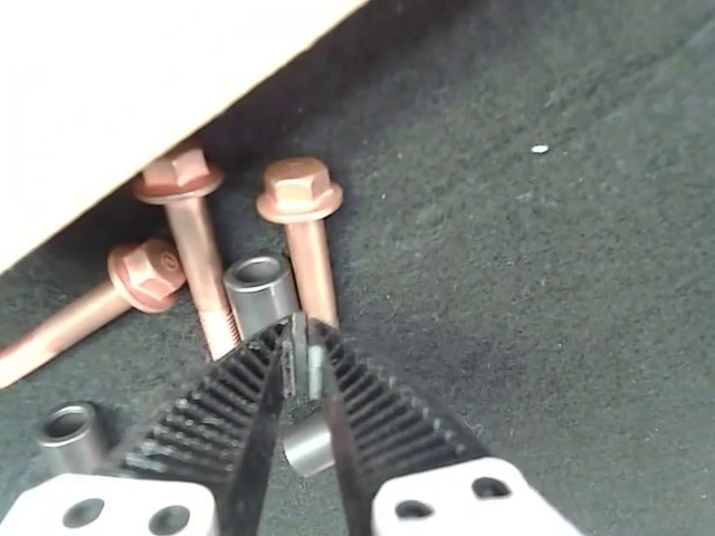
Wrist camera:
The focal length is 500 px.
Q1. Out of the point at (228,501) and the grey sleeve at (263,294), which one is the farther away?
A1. the grey sleeve at (263,294)

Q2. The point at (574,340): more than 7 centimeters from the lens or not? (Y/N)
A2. Y

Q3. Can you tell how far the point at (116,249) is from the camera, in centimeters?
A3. 14.7 centimeters

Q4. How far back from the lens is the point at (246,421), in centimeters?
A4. 9.5 centimeters

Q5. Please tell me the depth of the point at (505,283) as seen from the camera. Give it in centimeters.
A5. 15.7 centimeters

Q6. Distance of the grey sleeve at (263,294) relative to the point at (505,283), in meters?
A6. 0.074 meters

